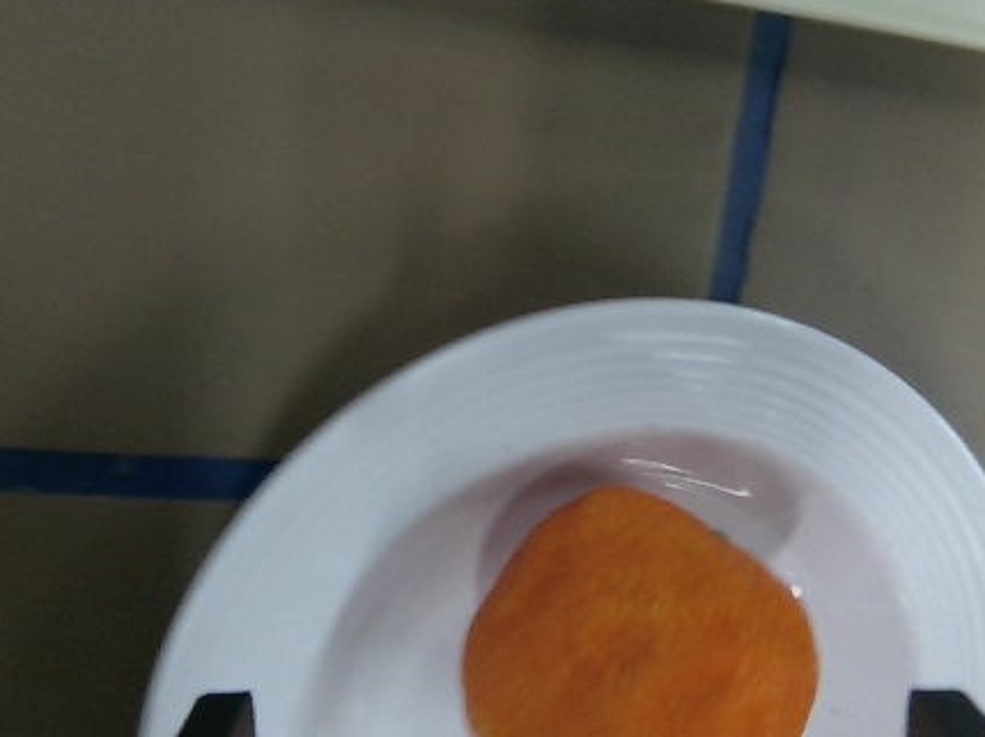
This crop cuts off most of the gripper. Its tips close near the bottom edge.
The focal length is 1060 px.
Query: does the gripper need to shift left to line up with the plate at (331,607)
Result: Yes.
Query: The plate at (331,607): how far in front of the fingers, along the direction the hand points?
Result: 6.6 cm.
